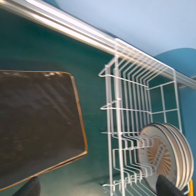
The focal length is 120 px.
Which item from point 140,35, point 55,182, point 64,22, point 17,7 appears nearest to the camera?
point 17,7

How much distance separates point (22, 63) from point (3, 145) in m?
0.184

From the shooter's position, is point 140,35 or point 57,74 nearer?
point 57,74

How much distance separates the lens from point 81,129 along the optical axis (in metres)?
0.316

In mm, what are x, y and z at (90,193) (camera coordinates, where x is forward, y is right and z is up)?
(317, -22, -256)

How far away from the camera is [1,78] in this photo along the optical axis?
24.6 cm

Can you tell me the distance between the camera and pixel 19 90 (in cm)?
25.9

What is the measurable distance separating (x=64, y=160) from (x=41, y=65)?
236mm

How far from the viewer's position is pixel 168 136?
32.7 cm

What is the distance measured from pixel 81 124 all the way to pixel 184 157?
276 millimetres

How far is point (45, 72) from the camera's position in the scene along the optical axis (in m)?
0.315

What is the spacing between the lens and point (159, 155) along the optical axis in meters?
0.351

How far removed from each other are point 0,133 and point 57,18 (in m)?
0.262

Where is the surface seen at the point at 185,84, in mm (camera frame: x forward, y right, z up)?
(693, 494, 67)

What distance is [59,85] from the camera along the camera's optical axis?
12.19 inches

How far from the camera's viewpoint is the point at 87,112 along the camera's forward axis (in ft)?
1.221

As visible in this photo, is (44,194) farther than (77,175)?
No

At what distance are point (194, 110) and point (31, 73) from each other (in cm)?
88.4

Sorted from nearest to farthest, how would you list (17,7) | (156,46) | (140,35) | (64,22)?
1. (17,7)
2. (64,22)
3. (140,35)
4. (156,46)

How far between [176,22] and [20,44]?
440 millimetres

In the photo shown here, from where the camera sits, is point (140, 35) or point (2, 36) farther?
point (140, 35)

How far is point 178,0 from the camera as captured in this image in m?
0.324

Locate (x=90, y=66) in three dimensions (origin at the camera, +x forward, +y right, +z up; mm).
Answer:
(416, -27, 93)
